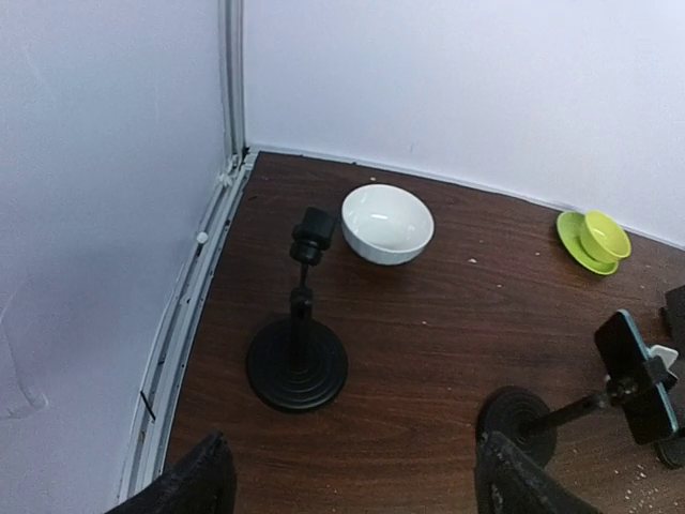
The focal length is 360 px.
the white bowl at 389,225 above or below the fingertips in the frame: above
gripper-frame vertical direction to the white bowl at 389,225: down
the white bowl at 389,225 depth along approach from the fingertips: 41.9 cm
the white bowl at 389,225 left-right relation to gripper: right
